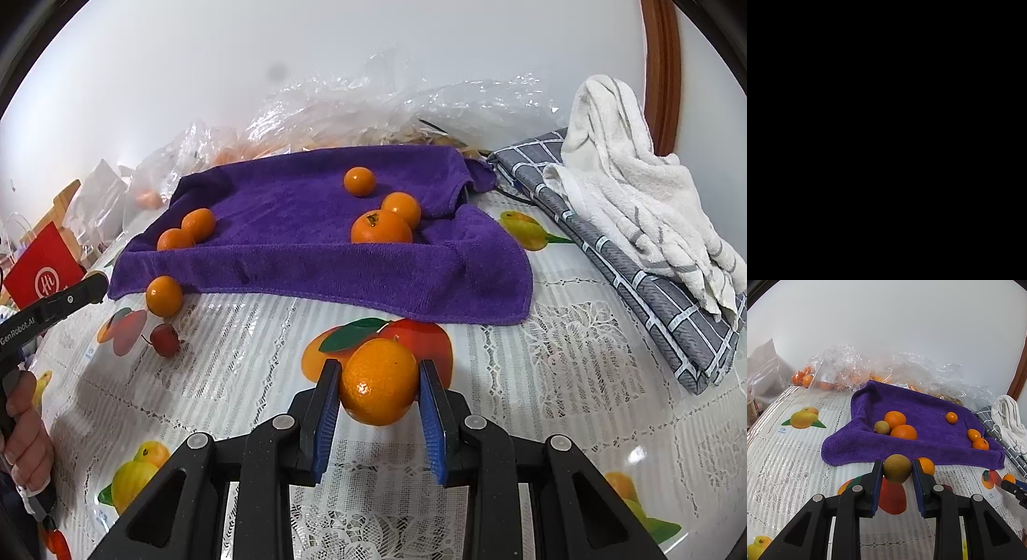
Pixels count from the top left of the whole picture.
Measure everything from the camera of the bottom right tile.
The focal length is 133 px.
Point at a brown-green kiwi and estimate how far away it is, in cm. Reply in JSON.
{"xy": [897, 468], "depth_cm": 10.9}
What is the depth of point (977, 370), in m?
0.455
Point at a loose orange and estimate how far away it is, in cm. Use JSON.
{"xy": [927, 465], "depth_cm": 16.6}
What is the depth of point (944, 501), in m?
0.062
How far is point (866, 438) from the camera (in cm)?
16.4
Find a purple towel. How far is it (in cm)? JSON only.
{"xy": [921, 446], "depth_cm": 18.3}
